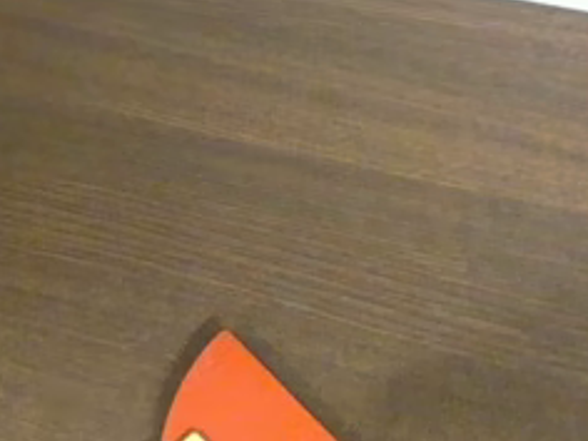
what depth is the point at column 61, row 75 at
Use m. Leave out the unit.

0.550

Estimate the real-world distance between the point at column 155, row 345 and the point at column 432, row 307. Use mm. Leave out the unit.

166

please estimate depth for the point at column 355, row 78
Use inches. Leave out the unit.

21.9

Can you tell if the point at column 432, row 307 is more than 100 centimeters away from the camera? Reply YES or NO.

NO.

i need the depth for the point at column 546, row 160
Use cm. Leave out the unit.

53.4

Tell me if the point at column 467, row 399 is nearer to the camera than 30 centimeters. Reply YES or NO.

NO.

